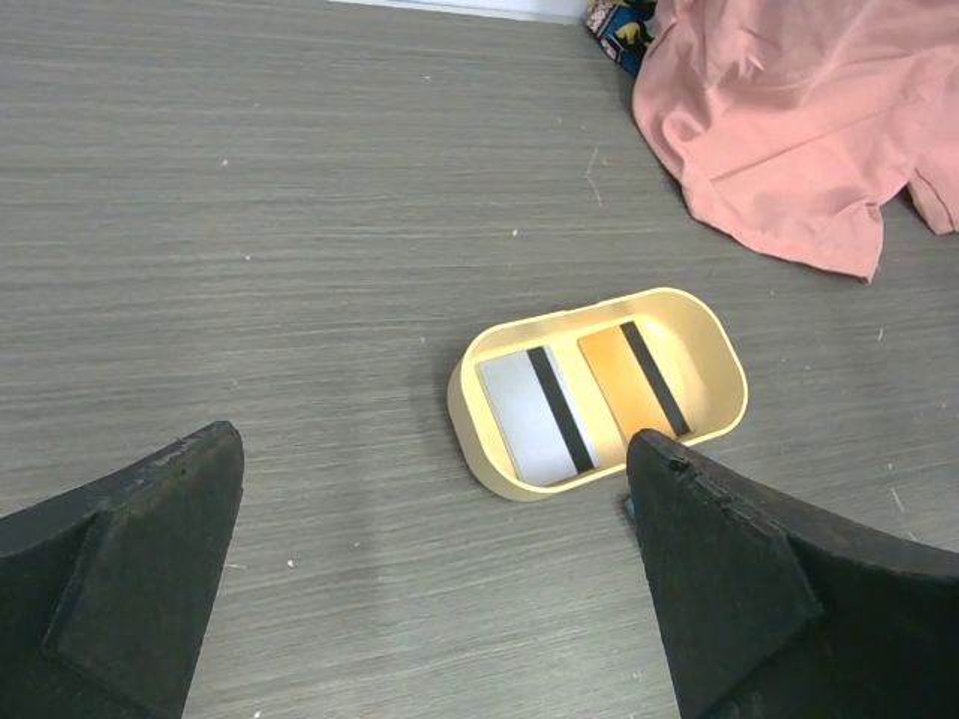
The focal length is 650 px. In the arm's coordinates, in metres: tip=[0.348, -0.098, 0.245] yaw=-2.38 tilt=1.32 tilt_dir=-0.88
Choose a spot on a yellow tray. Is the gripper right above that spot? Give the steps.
Yellow tray: pixel (684, 336)
Where the gripper would land: (331, 571)
Offset right in the image ≈ 0.227 m
Offset up in the image ≈ 0.160 m
Image right, in the arm's axes = (cos(yaw), sin(yaw)) = (cos(-2.38), sin(-2.38)) = (-0.724, -0.690)
Image up, in the arm's axes = (-sin(yaw), cos(yaw)) = (0.690, -0.724)
Move = offset right · image right + offset up · image up = 0.227 · (-0.724, -0.690) + 0.160 · (0.690, -0.724) = (-0.054, -0.272) m
New position = tip + move = (0.348, -0.098) + (-0.054, -0.272) = (0.294, -0.370) m
Distance to move = √((-0.054)² + (-0.272)²) = 0.277 m
Lined up (within 0.02 m)? 0.277 ≥ 0.02, so no
